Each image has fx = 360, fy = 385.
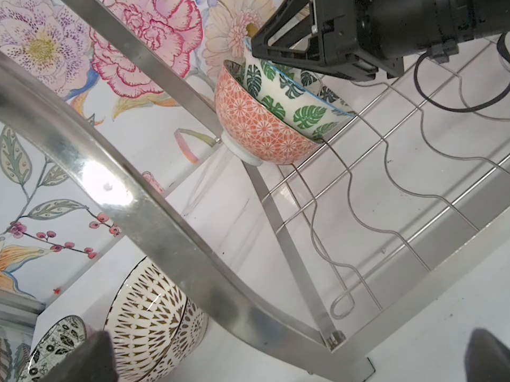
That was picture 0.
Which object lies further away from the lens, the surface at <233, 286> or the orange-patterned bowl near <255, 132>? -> The orange-patterned bowl near <255, 132>
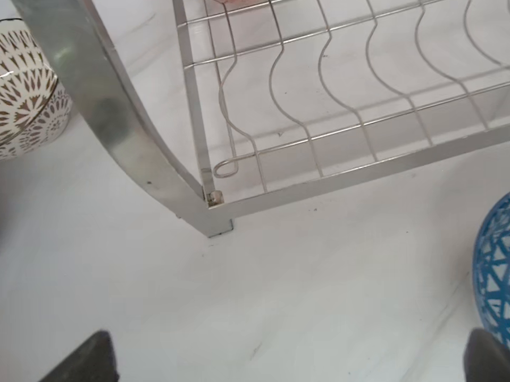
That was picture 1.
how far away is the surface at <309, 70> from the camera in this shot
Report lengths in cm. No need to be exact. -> About 30 centimetres
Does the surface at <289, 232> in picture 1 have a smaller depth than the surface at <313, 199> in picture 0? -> Yes
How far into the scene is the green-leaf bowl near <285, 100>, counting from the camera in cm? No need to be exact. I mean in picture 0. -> About 28 centimetres
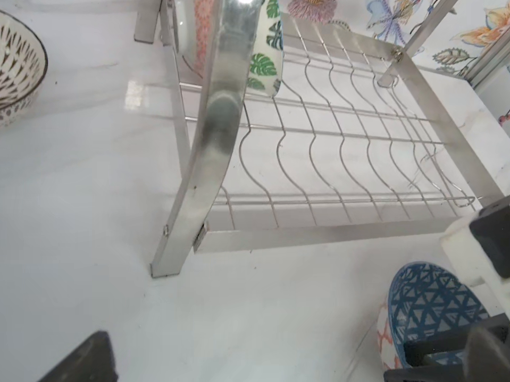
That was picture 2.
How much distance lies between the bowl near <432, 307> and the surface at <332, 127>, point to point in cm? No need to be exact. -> About 23 centimetres
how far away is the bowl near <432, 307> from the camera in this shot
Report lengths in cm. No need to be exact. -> About 32 centimetres
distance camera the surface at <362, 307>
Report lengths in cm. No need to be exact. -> About 33 centimetres
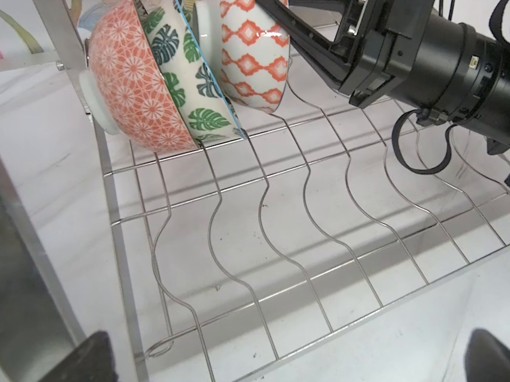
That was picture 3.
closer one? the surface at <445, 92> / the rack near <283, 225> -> The surface at <445, 92>
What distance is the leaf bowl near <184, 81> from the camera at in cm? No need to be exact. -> About 24 centimetres
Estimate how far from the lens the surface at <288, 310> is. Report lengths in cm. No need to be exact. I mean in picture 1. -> About 25 centimetres
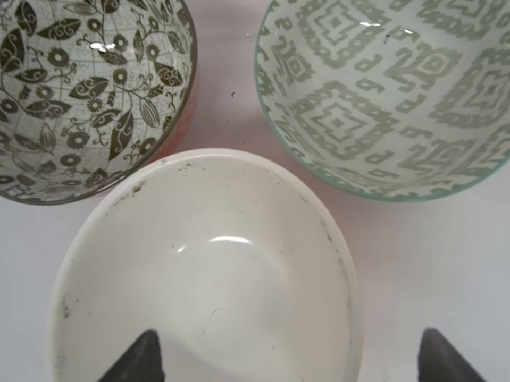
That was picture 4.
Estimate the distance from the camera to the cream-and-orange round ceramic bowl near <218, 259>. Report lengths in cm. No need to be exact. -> About 20 centimetres
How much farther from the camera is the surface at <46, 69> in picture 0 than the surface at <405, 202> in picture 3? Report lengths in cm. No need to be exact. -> 14 centimetres
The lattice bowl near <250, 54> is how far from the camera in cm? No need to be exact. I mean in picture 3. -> About 24 centimetres
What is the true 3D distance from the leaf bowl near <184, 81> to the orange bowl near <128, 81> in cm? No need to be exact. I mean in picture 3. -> About 3 centimetres
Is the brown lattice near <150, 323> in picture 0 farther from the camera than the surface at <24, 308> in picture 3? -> Yes
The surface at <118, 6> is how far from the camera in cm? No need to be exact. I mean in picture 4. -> About 20 centimetres
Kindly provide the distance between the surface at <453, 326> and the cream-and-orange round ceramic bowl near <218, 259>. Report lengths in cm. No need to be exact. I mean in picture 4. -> About 12 centimetres
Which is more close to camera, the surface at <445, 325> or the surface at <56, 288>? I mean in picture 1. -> The surface at <445, 325>
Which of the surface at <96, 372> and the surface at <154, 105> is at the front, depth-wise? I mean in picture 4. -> The surface at <96, 372>
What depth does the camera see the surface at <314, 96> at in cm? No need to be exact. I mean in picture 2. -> About 48 centimetres
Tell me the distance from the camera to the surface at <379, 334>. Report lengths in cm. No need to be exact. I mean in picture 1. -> About 24 centimetres
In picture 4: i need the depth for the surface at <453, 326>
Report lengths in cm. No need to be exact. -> About 17 centimetres
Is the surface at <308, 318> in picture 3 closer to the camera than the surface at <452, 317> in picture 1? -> No
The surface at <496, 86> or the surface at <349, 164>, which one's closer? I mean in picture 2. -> The surface at <349, 164>
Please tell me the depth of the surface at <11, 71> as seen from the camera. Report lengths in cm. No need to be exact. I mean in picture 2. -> About 30 centimetres
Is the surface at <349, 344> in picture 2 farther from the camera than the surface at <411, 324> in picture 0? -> Yes
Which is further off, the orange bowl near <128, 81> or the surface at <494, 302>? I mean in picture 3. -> The surface at <494, 302>
